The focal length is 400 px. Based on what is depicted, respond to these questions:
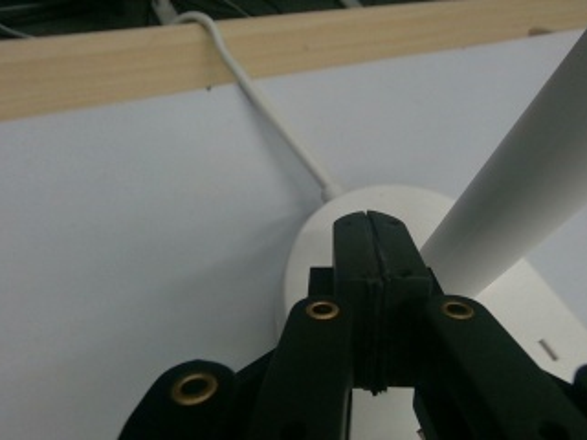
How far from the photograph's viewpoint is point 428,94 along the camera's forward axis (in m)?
0.252

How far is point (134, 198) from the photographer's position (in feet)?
0.589

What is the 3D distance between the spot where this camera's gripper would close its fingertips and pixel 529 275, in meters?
0.079

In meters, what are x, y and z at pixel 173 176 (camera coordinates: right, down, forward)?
(-0.055, -0.020, 0.189)

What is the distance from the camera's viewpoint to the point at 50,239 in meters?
0.165

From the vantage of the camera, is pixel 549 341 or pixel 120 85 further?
pixel 120 85

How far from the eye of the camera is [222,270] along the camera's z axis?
166 millimetres

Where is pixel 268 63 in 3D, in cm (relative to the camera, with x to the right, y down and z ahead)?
(-1.7, -10.9, 28.0)

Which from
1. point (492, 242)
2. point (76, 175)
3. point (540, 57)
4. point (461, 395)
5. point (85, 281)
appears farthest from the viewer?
point (540, 57)

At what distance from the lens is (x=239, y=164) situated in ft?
0.649

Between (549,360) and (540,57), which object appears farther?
(540,57)

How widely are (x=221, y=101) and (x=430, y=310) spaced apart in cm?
18.2

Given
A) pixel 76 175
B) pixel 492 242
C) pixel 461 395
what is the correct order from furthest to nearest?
pixel 76 175 → pixel 492 242 → pixel 461 395

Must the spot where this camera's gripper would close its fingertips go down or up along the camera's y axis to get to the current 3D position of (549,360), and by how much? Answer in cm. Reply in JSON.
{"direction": "down", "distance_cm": 3.9}

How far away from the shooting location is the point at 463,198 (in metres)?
0.096

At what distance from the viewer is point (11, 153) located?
0.184 metres

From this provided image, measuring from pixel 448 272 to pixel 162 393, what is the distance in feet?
0.210

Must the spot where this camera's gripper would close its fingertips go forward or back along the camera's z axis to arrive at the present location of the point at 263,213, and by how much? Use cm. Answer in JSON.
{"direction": "forward", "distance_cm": 7.1}

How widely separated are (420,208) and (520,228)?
0.073 metres

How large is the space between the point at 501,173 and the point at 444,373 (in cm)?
4.5

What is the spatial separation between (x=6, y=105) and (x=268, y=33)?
172 millimetres

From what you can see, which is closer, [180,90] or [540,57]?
[180,90]

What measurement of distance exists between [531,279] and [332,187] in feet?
0.286

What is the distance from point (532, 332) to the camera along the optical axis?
13.2cm

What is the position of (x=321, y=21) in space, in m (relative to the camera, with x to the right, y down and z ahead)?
(0.024, -0.161, 0.319)

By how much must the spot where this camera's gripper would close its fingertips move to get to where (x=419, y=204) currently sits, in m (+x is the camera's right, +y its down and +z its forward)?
(0.031, -0.014, 0.046)

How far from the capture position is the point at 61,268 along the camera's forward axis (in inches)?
6.26
